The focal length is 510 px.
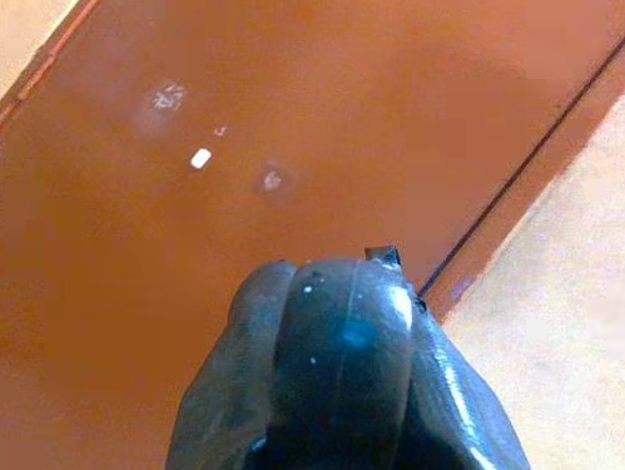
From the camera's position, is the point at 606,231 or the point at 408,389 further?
the point at 606,231

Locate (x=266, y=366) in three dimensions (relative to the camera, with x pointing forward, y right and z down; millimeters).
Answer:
(63, -6, 17)

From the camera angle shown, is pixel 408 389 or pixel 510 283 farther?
pixel 510 283

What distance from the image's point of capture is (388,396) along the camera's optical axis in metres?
0.057

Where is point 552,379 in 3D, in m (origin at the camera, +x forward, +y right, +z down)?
(0.504, 0.235, 0.142)

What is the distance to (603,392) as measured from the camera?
1.604ft

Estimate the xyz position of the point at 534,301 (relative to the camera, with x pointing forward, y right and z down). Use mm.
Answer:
(539, 231, 70)

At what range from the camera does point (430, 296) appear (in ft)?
1.772

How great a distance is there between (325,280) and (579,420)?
51.8 cm

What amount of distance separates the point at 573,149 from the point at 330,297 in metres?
0.561

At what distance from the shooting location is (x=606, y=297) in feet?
1.703

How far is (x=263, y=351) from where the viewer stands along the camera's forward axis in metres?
0.065

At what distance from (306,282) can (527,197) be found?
20.73 inches

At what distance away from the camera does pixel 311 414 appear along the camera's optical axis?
0.056m

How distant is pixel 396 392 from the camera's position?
0.058 m

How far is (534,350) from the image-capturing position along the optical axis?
1.705 ft

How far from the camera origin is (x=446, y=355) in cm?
6.6

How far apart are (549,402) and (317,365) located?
51.8cm

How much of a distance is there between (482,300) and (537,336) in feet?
0.212

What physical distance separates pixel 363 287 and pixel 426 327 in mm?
12

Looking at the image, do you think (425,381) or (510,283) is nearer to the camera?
(425,381)
